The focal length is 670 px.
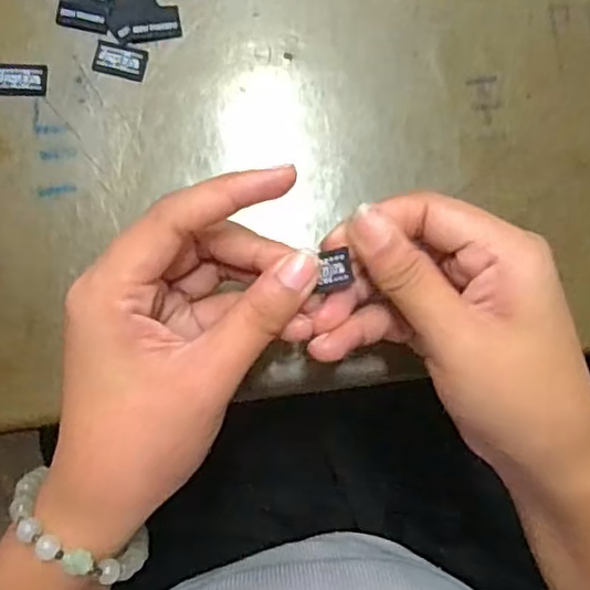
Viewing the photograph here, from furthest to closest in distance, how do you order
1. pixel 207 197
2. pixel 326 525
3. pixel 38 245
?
pixel 326 525 → pixel 38 245 → pixel 207 197

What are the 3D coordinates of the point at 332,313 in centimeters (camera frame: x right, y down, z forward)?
(1.3, 0.6, 24.3)

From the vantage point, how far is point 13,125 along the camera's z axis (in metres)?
0.308

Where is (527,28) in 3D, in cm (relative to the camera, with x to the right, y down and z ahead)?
(11.3, -13.0, 32.1)

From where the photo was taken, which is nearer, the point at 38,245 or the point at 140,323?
the point at 140,323

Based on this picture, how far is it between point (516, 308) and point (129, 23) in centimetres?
22.1

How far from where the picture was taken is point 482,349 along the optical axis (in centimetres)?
22.0

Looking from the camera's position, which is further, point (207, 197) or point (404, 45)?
point (404, 45)

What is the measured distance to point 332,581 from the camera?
0.330 meters

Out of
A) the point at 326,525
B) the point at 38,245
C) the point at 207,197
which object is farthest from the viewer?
the point at 326,525

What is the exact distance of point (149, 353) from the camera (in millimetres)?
220

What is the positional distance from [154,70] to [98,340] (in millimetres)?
157

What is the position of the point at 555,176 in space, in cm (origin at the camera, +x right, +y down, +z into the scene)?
(12.4, -5.7, 31.9)

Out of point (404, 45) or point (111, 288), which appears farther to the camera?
point (404, 45)

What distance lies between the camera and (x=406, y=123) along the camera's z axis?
1.045 feet

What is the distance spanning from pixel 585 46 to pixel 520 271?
0.533 ft

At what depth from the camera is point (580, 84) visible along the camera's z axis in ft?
1.054

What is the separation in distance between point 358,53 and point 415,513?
10.44 inches

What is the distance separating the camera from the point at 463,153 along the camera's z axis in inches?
12.48

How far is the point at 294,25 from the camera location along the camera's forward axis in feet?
1.044

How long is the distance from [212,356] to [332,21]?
18.8 cm

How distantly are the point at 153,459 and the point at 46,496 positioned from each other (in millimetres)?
47

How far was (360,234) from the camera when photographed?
236 mm
